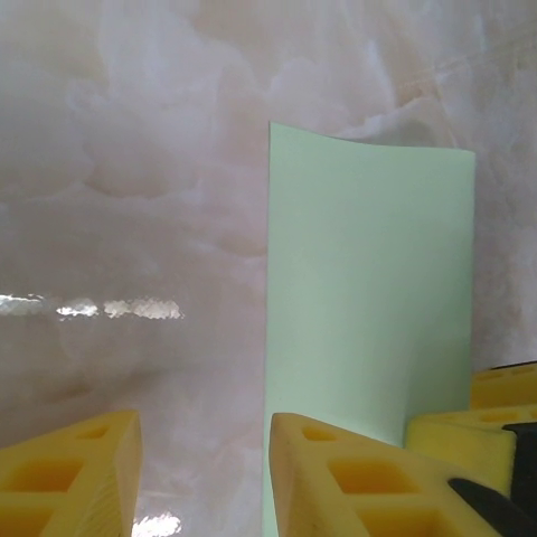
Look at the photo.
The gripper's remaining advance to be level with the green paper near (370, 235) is seven centimetres.
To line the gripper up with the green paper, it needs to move six centimetres to the right.
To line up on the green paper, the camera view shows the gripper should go up.
